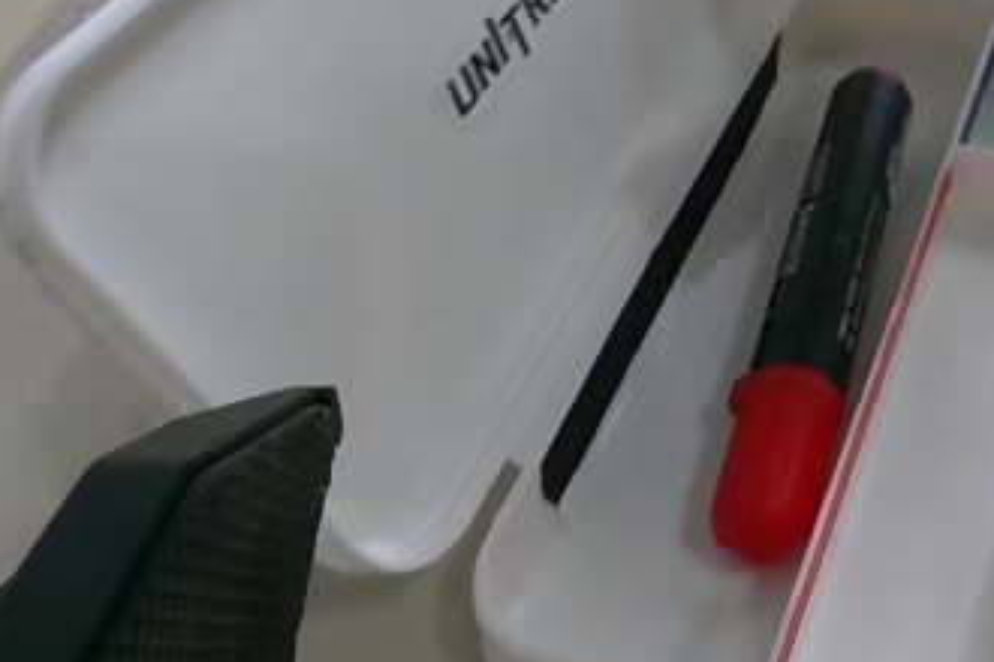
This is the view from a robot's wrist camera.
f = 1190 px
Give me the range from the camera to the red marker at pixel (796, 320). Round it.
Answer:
21 cm
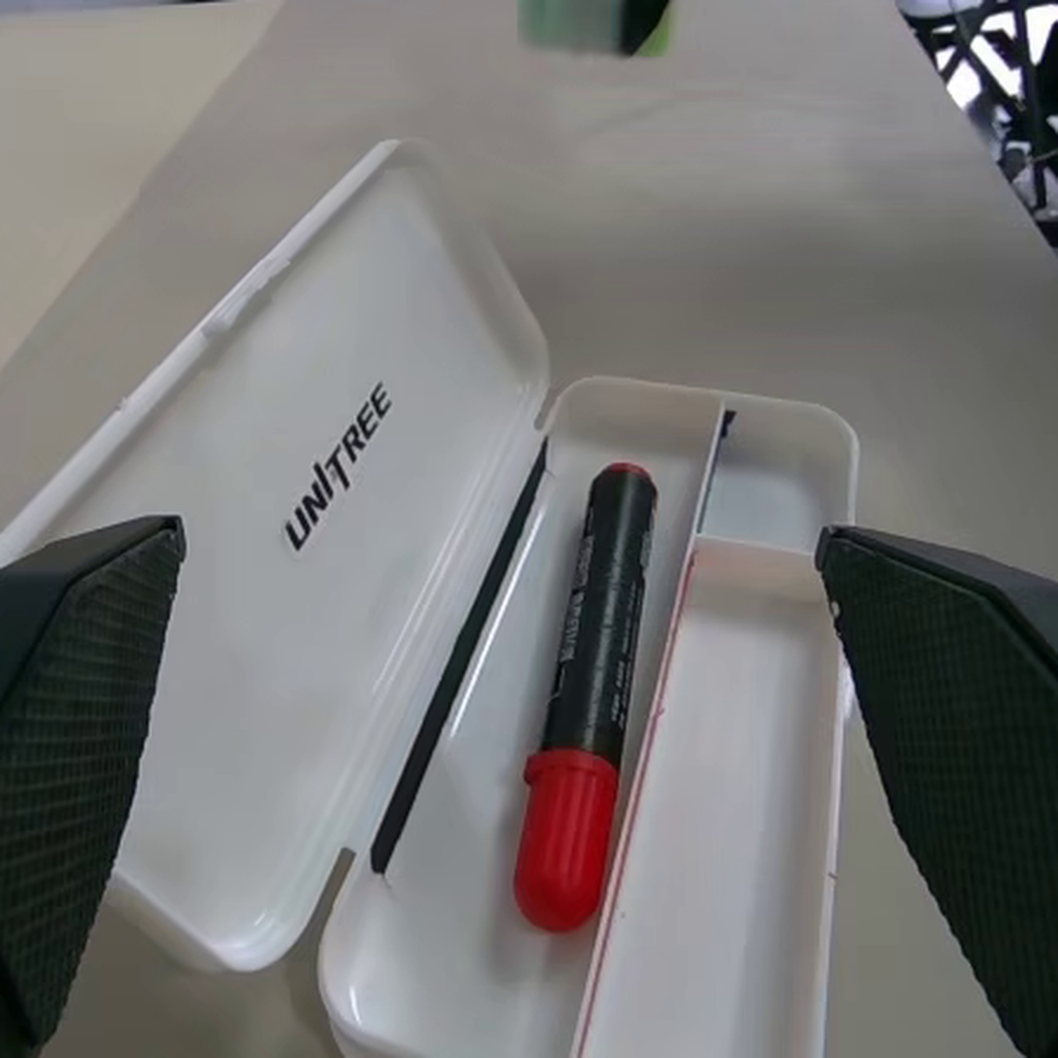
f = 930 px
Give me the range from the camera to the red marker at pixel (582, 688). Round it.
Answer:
21 cm
